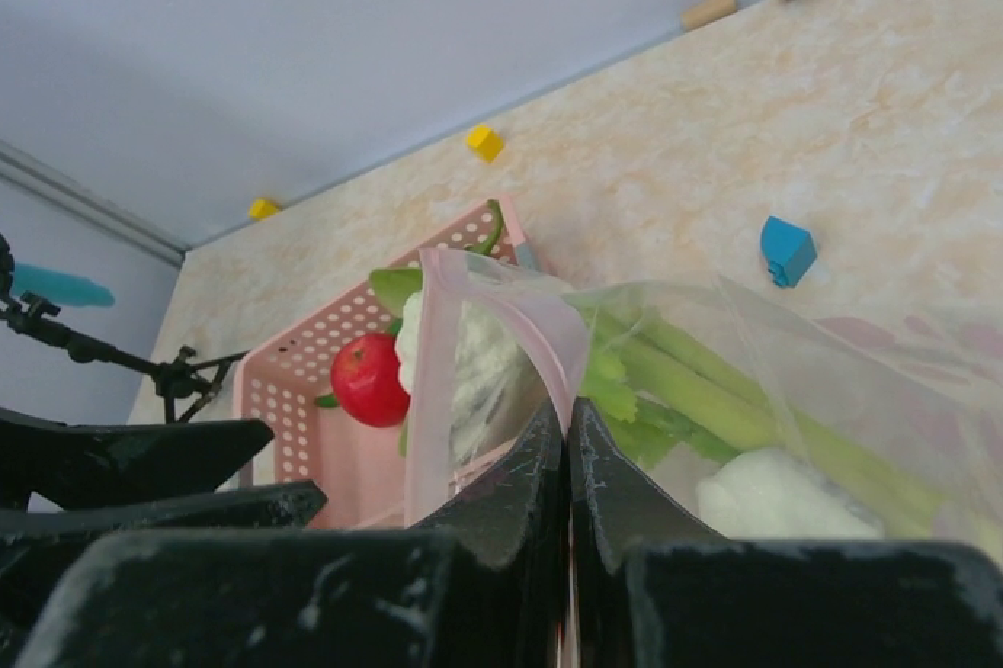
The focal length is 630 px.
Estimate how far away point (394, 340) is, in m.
0.511
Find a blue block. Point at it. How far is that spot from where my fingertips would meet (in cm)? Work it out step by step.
Where the fingertips would meet: at (568, 410), depth ≈ 14.9 cm
Blue block: at (787, 247), depth ≈ 41.0 cm
Ahead = object depth − fingertip depth = 41.0 − 14.9 = 26.1 cm
Right of the fingertips ≈ 13.6 cm
Down from the fingertips ≈ -7.0 cm
Total distance = √(ahead² + right² + down²) = √(26.1² + 13.6² + (-7.0)²) = 30.3 cm
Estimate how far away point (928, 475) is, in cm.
33.1
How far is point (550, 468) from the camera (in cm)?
10.1
